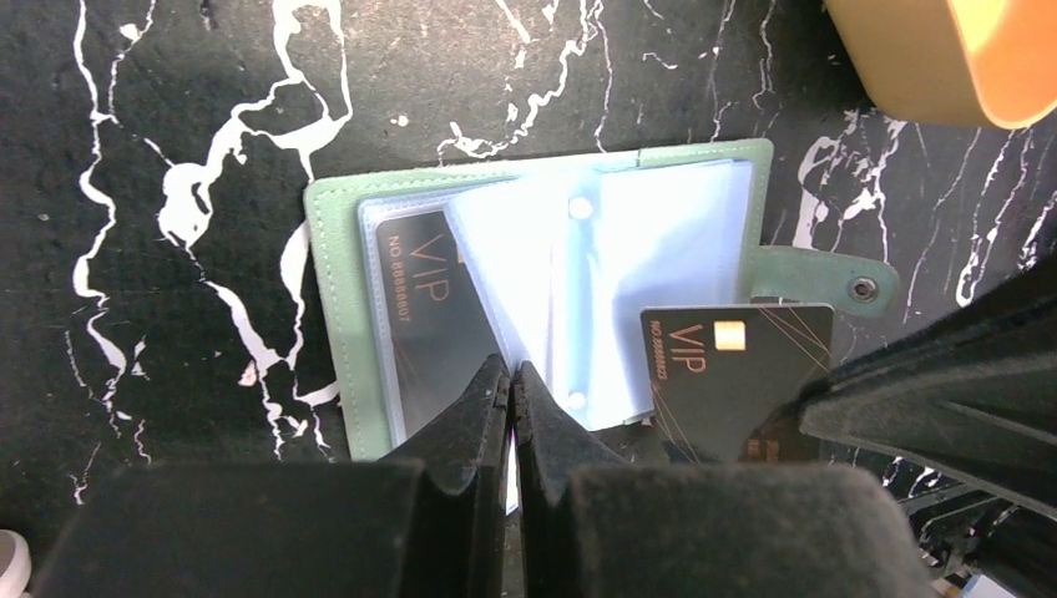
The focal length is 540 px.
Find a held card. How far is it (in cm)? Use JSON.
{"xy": [736, 368], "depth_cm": 17.1}
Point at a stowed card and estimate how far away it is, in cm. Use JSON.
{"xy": [424, 312], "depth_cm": 15.9}
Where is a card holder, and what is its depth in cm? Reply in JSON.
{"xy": [330, 249], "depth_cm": 14.6}
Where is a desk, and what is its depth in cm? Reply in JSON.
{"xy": [162, 150], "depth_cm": 12.5}
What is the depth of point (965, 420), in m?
0.15
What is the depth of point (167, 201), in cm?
12.9
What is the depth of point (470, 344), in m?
0.17
